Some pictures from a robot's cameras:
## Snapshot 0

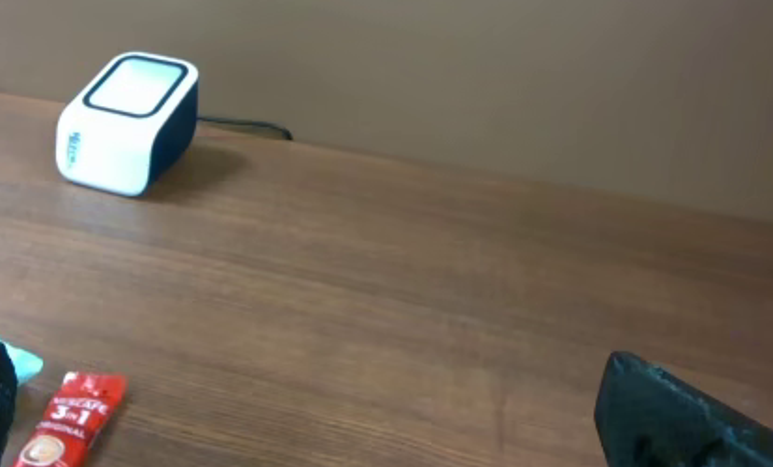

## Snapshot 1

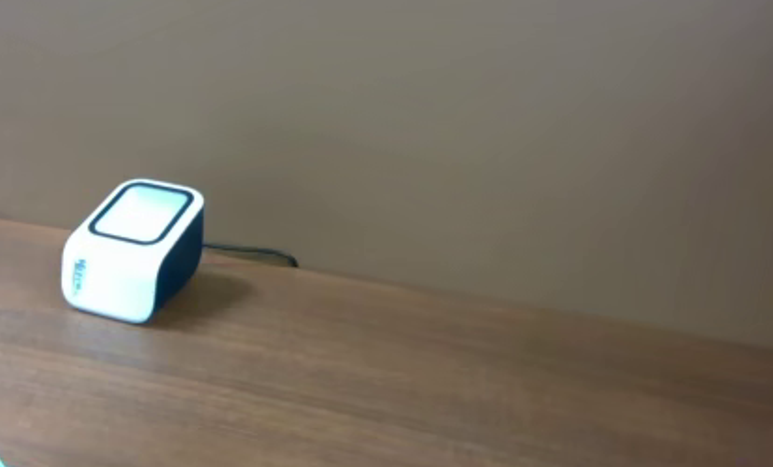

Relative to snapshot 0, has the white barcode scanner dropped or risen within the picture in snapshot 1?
Dropped
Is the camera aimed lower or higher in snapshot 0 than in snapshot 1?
Lower
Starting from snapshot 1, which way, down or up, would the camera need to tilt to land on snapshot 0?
Down
